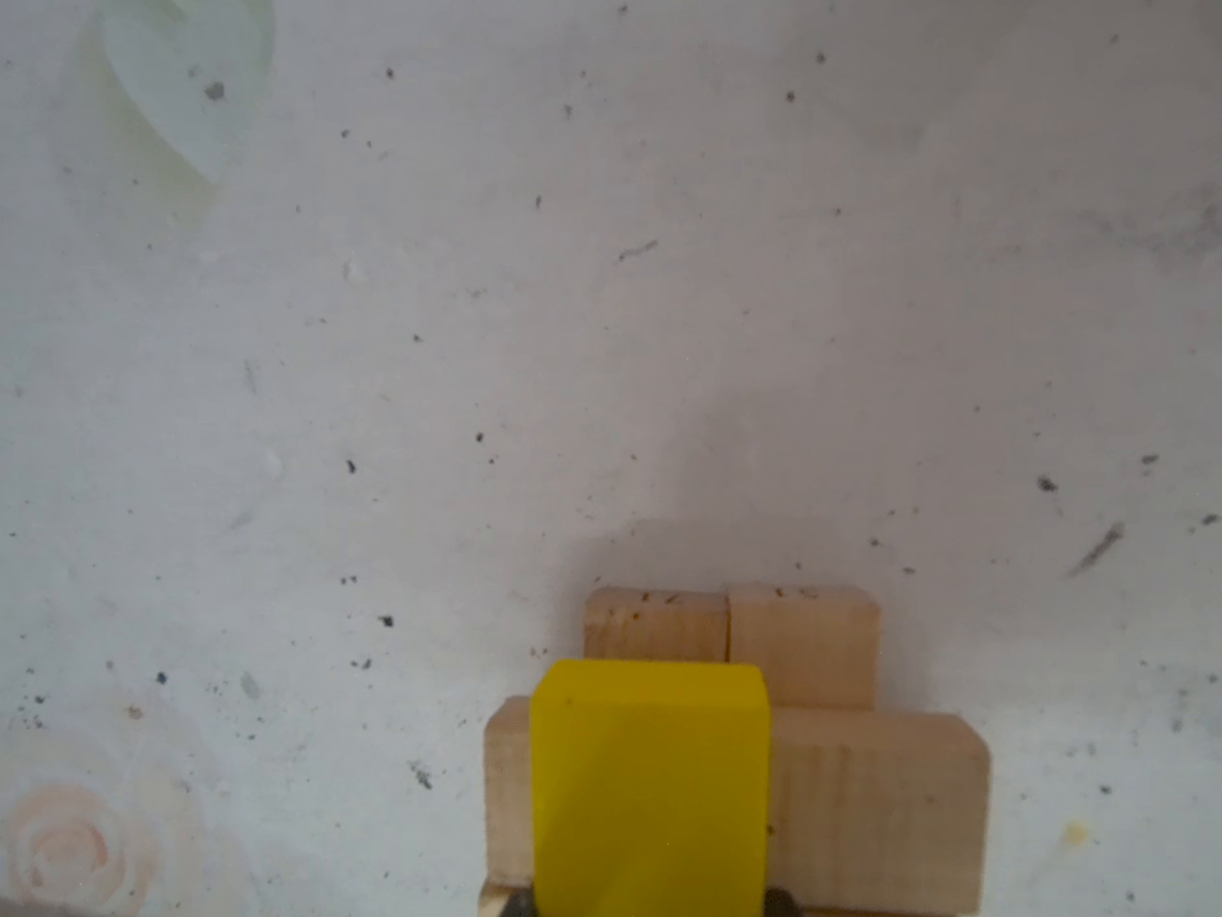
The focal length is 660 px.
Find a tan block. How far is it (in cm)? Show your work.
Position in the image: (807, 634)
Opposite edges: (729, 645), (878, 648)
Size in pixels = sqrt((878 - 729)^2 + (648 - 645)^2) = 149 px
Real size ≈ 2.4 cm
Depth = focal length * real size / size in pixels = 660 * 2.4 / 149 = 10.6 cm
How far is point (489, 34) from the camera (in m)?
0.113
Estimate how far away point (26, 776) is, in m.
0.143
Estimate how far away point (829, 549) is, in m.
0.120
